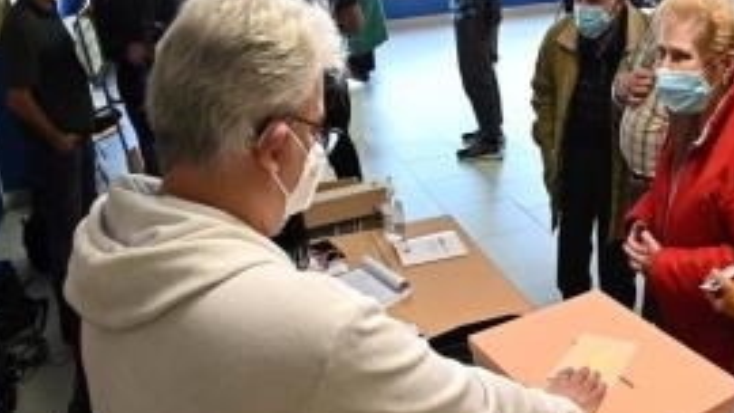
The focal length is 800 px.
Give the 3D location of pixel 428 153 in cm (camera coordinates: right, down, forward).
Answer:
(47, -40, 602)

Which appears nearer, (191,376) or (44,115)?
(191,376)

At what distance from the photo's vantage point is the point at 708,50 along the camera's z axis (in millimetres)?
1982

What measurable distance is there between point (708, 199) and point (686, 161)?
16cm

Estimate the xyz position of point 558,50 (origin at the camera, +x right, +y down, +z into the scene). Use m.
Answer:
(0.76, -0.62, 3.07)

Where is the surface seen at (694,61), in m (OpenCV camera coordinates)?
(0.87, -0.38, 2.00)

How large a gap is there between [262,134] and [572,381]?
0.65m

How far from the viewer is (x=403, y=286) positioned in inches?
97.6

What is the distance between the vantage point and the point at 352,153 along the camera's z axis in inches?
171

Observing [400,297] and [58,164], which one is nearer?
[400,297]

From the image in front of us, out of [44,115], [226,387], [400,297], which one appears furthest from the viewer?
[44,115]

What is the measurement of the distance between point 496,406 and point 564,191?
7.48ft

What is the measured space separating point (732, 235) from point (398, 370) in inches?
48.6

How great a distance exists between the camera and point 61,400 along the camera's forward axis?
12.5ft

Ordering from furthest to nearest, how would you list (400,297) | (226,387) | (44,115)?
(44,115) > (400,297) > (226,387)

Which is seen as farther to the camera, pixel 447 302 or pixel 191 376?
pixel 447 302

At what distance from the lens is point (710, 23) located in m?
1.98

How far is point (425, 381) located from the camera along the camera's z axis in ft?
3.17

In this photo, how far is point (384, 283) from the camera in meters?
2.49

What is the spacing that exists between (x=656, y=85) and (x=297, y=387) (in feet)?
5.10

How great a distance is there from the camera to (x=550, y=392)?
1.28 m

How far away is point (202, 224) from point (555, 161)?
2.40 metres

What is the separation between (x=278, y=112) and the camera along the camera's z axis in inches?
41.0
